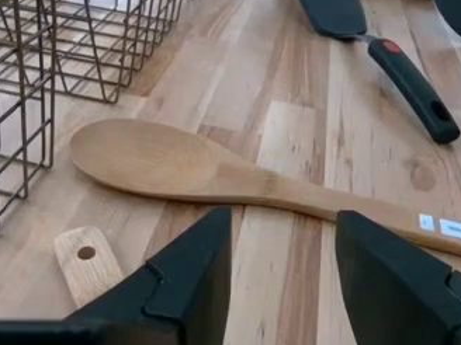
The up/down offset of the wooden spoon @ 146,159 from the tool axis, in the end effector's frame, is 4.1 centimeters down.
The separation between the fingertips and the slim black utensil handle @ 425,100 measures 28.8 centimeters.
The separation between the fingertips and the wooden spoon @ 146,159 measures 19.2 centimeters.
